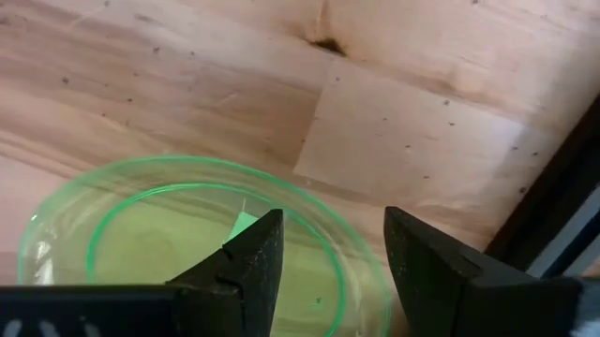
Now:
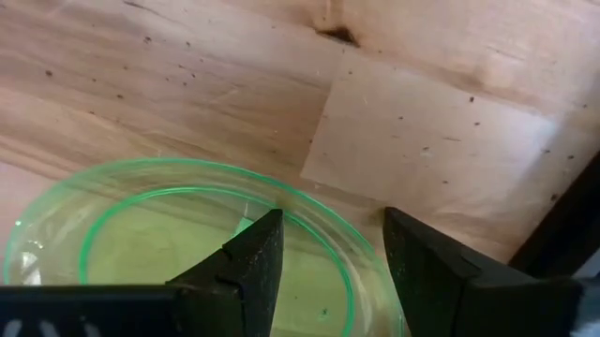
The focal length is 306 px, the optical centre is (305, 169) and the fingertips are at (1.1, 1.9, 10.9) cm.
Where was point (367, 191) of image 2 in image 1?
[356, 186]
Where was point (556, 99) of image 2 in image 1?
[519, 102]
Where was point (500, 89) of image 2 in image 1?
[470, 94]
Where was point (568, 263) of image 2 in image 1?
[531, 248]
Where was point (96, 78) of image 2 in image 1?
[108, 83]
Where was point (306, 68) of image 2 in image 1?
[298, 75]
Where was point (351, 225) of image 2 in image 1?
[342, 218]
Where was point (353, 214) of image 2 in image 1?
[343, 207]
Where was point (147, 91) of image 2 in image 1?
[155, 95]
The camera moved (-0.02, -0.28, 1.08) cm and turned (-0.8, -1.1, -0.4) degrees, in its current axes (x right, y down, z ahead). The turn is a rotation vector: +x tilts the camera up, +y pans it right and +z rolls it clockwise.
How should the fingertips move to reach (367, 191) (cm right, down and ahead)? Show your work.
Match in image 1: (356, 186)
Lens distortion: small
Without the rotation = (356, 186) rotated by (0.8, 1.1, 0.4) degrees = (362, 182)
Disparity in y = 182 − 191 = -9 px, too small to triangulate
Depth by eye ≈ 11.0 cm
Right of the camera = (x − centre x) × depth ÷ focal length = (367 − 305) × 11.0 ÷ 306 = 2.2 cm
Down from the camera = (y − centre y) × depth ÷ focal length = (191 − 169) × 11.0 ÷ 306 = 0.8 cm
From the fingertips = (right, down, depth) − fingertips = (2.2, 0.8, 11.0) − (1.1, 1.9, 10.9) = (1.1, -1.1, 0.1) cm
If I closed now, would that point be between the fingertips? yes
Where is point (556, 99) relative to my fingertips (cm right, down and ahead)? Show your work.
Match in image 1: (519, 102)
Lens distortion: small
Without the rotation = (519, 102) rotated by (0.8, 1.1, 0.4) degrees = (529, 98)
Disparity in x = 529 − 556 = -27 px
Pixels from centre = 529 − 305 = 224 px
Depth = (focal length × move right − pixels from centre × move ahead) ÷ disparity = (306 × (-0.02) − 224 × 1.08) ÷ (-27) = (-6.12 − 241.92) ÷ (-27) = -248.04 ÷ (-27) = 9.2 cm
Right of the camera = (x − centre x) × depth ÷ focal length = (556 − 305) × 9.2 ÷ 306 = 7.5 cm
Down from the camera = (y − centre y) × depth ÷ focal length = (99 − 169) × 9.2 ÷ 306 = -2.1 cm
From the fingertips = (right, down, depth) − fingertips = (7.5, -2.1, 9.2) − (1.1, 1.9, 10.9) = (6.4, -4.0, -1.7) cm
If I closed now, would that point be between the fingertips? no
